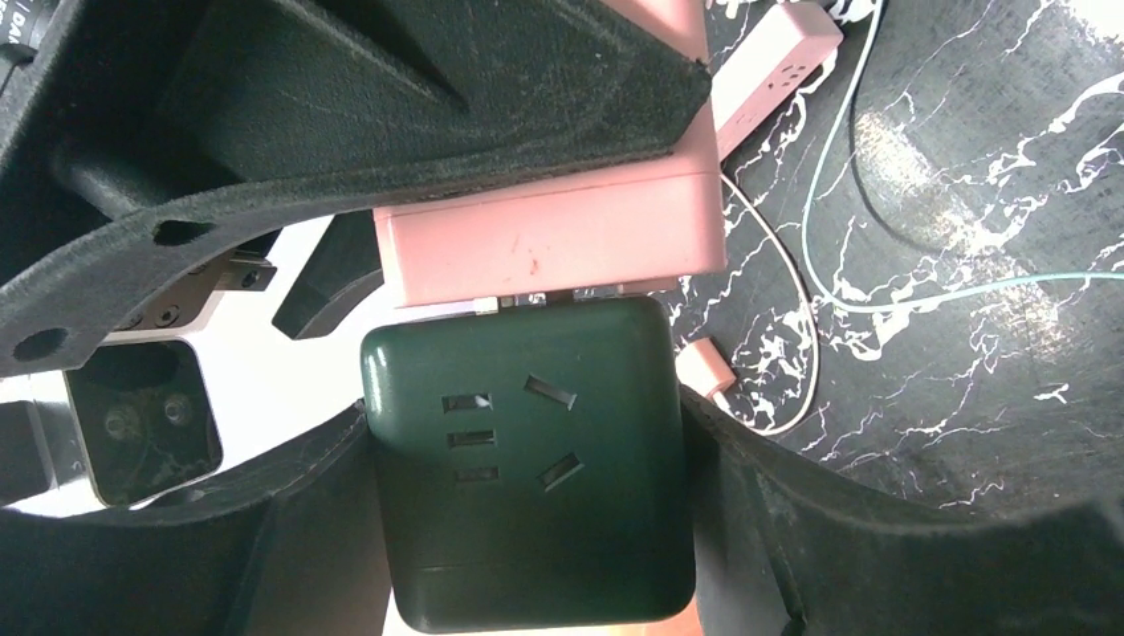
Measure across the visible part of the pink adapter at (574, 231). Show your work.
Actual size ≈ 5.8 cm
Opposite edges: (390, 290), (718, 186)
Size in the image = √((718 - 390)² + (290 - 186)²) = 344 px
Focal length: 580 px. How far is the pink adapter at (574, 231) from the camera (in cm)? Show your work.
Distance = focal length × actual size / size in the image = 580 × 5.8 / 344 = 9.8 cm
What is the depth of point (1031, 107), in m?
0.254
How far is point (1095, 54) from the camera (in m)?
0.232
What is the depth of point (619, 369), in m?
0.099
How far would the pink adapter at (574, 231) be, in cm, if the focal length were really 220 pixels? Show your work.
Distance = focal length × actual size / size in the image = 220 × 5.8 / 344 = 3.7 cm
